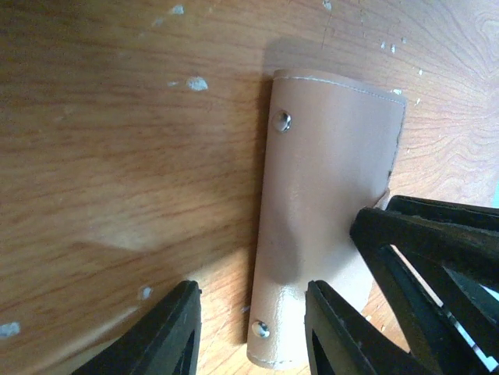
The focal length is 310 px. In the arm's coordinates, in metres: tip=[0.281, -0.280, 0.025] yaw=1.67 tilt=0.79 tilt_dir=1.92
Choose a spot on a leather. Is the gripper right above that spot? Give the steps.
Leather: pixel (328, 167)
Where the gripper would land: (220, 281)
Offset right in the picture ≈ 0.033 m
Offset up in the picture ≈ 0.038 m
Picture right, in the arm's axes = (cos(yaw), sin(yaw)) = (cos(1.67), sin(1.67)) = (-0.099, 0.995)
Picture up, in the arm's axes = (-sin(yaw), cos(yaw)) = (-0.995, -0.099)
Move = offset right × picture right + offset up × picture up = 0.033 × (-0.099, 0.995) + 0.038 × (-0.995, -0.099) = (-0.041, 0.029) m
New position = tip + move = (0.281, -0.280) + (-0.041, 0.029) = (0.240, -0.251) m
Length of the move = √((-0.041)² + 0.029²) = 0.050 m
Lined up (within 0.02 m)? 0.050 ≥ 0.02, so no
